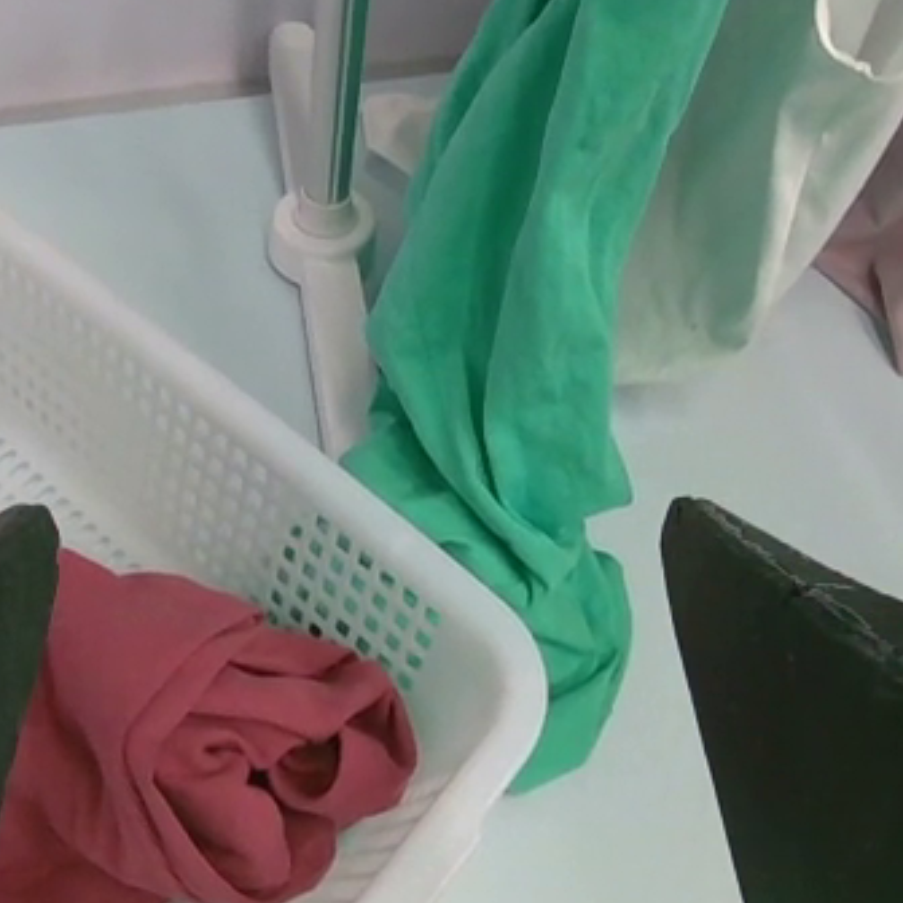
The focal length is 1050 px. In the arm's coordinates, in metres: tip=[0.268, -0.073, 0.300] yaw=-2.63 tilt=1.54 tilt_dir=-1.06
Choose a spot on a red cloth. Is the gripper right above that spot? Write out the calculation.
Red cloth: pixel (202, 743)
Going straight down, the gripper lands at: (323, 899)
Error right in the picture ≈ -0.039 m
Error up in the picture ≈ 0.039 m
Picture right, in the arm's axes = (cos(yaw), sin(yaw)) = (cos(-2.63), sin(-2.63)) = (-0.872, -0.490)
Picture up, in the arm's axes = (-sin(yaw), cos(yaw)) = (0.490, -0.872)
Move = error right × picture right + error up × picture up = -0.039 × (-0.872, -0.490) + 0.039 × (0.490, -0.872) = (0.053, -0.015) m
Goal = tip + move = (0.268, -0.073) + (0.053, -0.015) = (0.321, -0.088) m
Distance to move = √(0.053² + (-0.015)²) = 0.055 m
Lined up (within 0.02 m)? 0.055 ≥ 0.02, so no
